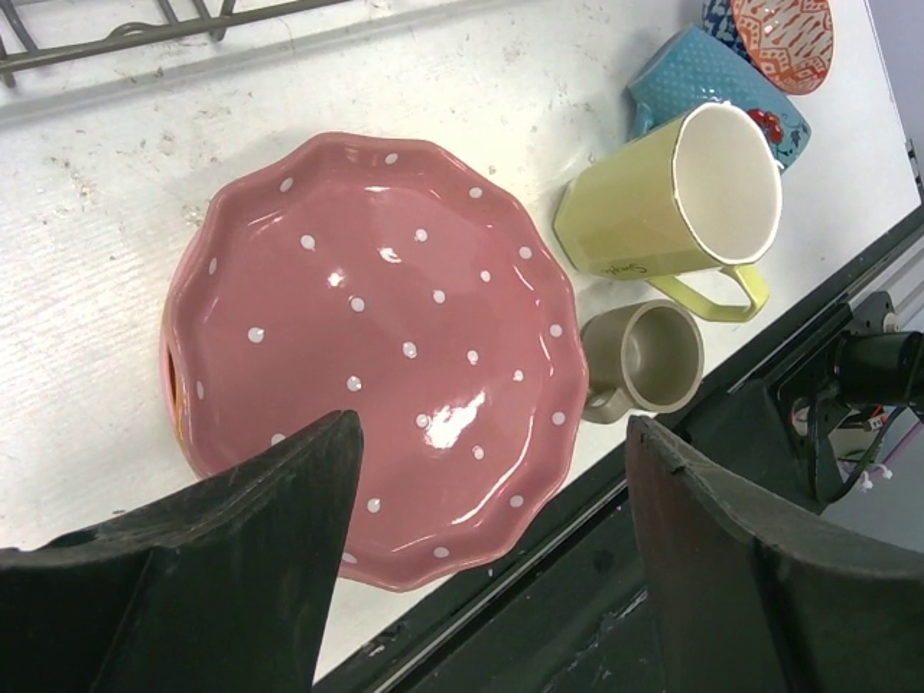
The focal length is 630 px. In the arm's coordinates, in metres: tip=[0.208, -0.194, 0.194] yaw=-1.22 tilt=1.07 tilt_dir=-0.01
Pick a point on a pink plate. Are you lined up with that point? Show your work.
Pink plate: pixel (370, 296)
Where the gripper would land if it went straight down: (297, 410)
Offset right in the image ≈ 0.018 m
Offset up in the image ≈ 0.051 m
Image right, in the arm's axes = (cos(yaw), sin(yaw)) = (cos(-1.22), sin(-1.22)) = (0.344, -0.939)
Image up, in the arm's axes = (-sin(yaw), cos(yaw)) = (0.939, 0.344)
Move = offset right · image right + offset up · image up = 0.018 · (0.344, -0.939) + 0.051 · (0.939, 0.344) = (0.054, 0.001) m
Goal = tip + move = (0.208, -0.194) + (0.054, 0.001) = (0.262, -0.193) m
Length of the move = √(0.054² + 0.001²) = 0.054 m
Lined up (within 0.02 m)? 0.054 ≥ 0.02, so no
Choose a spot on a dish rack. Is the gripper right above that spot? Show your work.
Dish rack: pixel (153, 29)
Where the gripper would land if it went straight down: (297, 410)
Offset right in the image ≈ -0.071 m
Offset up in the image ≈ 0.168 m
Image right, in the arm's axes = (cos(yaw), sin(yaw)) = (cos(-1.22), sin(-1.22)) = (0.344, -0.939)
Image up, in the arm's axes = (-sin(yaw), cos(yaw)) = (0.939, 0.344)
Move = offset right · image right + offset up · image up = -0.071 · (0.344, -0.939) + 0.168 · (0.939, 0.344) = (0.133, 0.124) m
Goal = tip + move = (0.208, -0.194) + (0.133, 0.124) = (0.341, -0.070) m
Length of the move = √(0.133² + 0.124²) = 0.182 m
Lined up (within 0.02 m)? 0.182 ≥ 0.02, so no
